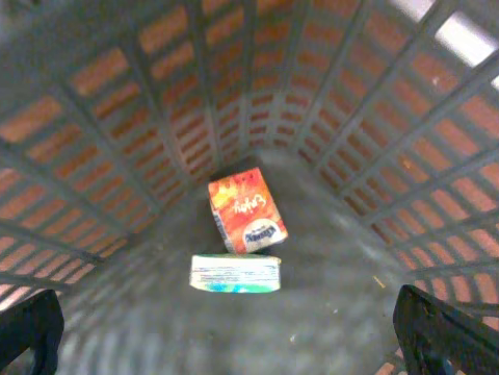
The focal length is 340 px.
<question>Give me the width of the orange carton, please. I need it in m.</question>
<answer>0.06</answer>
<question>What's the camera's distance to the orange carton, in m?</question>
<answer>0.32</answer>
